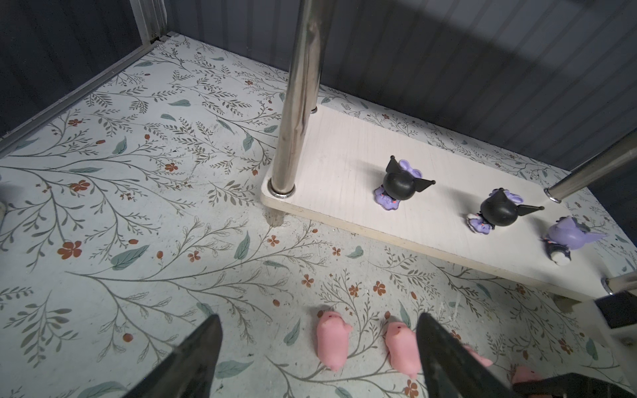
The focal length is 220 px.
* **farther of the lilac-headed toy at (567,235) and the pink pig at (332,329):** lilac-headed toy
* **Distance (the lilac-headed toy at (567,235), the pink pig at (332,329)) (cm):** 32.8
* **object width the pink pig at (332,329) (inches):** 1.2
